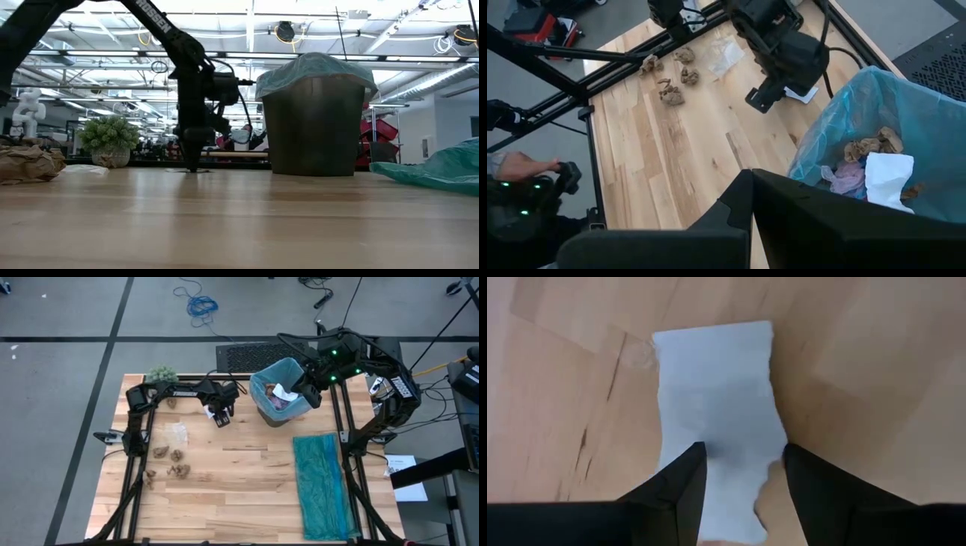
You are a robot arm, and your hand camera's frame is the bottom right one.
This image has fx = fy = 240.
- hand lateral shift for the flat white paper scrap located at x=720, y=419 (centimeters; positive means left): 1.4
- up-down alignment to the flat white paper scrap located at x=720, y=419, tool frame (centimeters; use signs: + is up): 1.7
